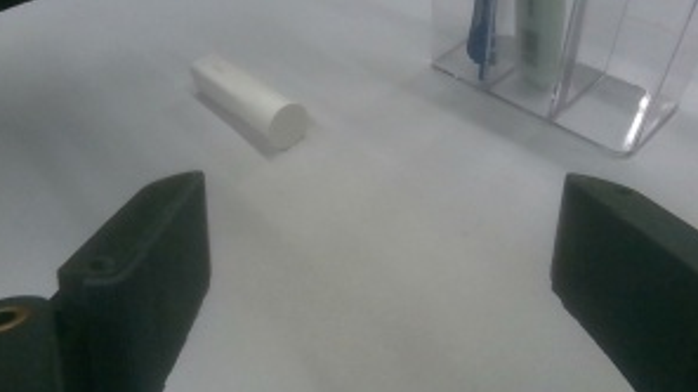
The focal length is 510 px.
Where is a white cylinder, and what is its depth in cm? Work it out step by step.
Location: (241, 95)
Edges: (238, 116), (259, 81)
Span in the image = √((259 - 238)² + (116 - 81)²) = 41 px
True span ≈ 2.2 cm
Distance from the camera = focal length × true span / span in the image = 510 × 2.2 / 41 = 27.4 cm
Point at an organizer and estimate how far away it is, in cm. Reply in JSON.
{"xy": [585, 50], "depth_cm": 22.8}
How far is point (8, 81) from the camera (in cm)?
35.7
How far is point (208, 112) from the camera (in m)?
0.308
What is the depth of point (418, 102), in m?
0.294
